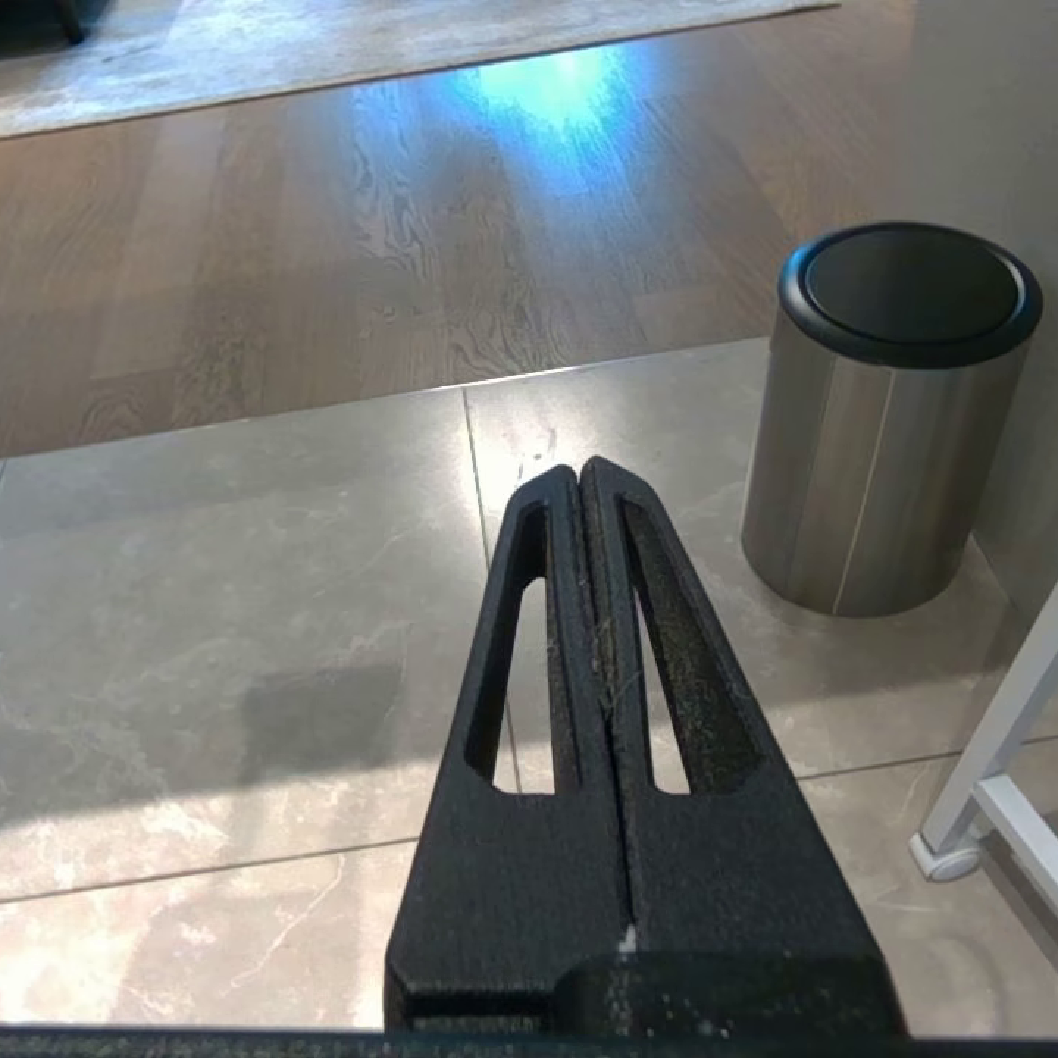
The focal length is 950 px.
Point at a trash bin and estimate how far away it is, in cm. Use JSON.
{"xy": [908, 313], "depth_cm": 73.3}
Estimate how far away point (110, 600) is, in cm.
97.6
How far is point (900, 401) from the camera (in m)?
0.722
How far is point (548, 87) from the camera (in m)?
1.662
